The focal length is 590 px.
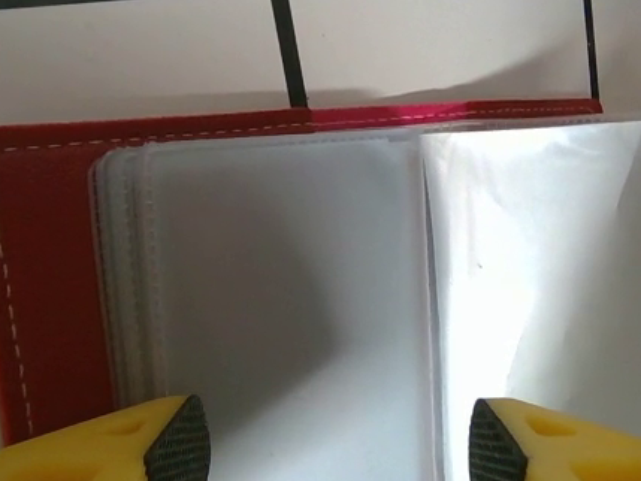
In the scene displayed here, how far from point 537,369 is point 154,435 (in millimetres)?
95

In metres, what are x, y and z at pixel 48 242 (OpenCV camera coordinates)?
(-0.041, 0.000, 0.090)

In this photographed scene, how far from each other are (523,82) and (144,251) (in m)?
0.108

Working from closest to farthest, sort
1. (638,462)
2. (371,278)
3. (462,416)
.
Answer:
1. (638,462)
2. (371,278)
3. (462,416)

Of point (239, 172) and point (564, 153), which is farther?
point (564, 153)

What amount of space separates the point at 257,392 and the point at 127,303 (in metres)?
0.027

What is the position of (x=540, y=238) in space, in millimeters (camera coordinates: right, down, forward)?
(50, -1, 133)

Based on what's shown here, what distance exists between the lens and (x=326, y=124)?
118mm

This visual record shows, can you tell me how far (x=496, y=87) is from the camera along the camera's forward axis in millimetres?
145

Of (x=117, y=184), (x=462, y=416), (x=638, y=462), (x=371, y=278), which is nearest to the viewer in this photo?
(x=638, y=462)

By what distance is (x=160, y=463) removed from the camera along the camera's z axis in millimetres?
77

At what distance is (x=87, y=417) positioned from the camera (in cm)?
9.5

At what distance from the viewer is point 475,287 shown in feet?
0.427

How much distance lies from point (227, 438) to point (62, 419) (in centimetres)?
2.7

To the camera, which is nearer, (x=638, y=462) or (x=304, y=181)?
(x=638, y=462)

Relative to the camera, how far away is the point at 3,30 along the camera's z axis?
0.086 metres

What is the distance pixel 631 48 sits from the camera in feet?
0.576

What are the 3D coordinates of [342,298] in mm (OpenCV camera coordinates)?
(4, 11, 110)

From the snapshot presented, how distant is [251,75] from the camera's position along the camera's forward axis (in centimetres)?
10.8

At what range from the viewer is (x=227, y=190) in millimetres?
97

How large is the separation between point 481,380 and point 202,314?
7.0cm

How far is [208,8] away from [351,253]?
0.051m

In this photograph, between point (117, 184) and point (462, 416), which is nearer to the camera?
point (117, 184)
